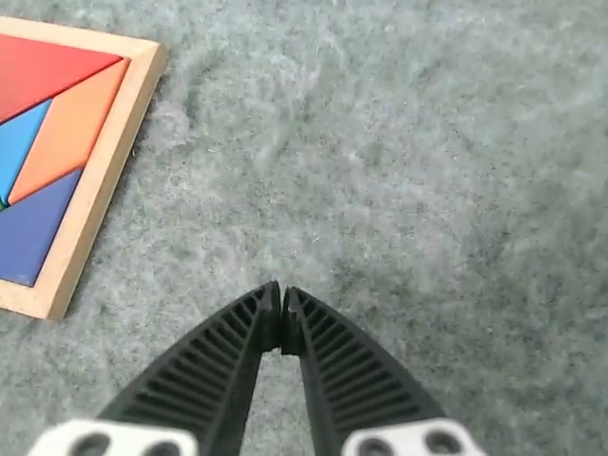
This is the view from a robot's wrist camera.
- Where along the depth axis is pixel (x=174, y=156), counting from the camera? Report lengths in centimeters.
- 17.7 cm
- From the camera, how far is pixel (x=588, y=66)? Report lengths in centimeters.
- 17.3 cm
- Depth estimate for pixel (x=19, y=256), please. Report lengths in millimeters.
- 159 mm
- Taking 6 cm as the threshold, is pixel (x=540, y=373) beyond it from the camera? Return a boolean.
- True
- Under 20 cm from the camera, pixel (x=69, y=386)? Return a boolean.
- True
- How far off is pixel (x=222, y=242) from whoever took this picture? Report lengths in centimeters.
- 16.5 cm
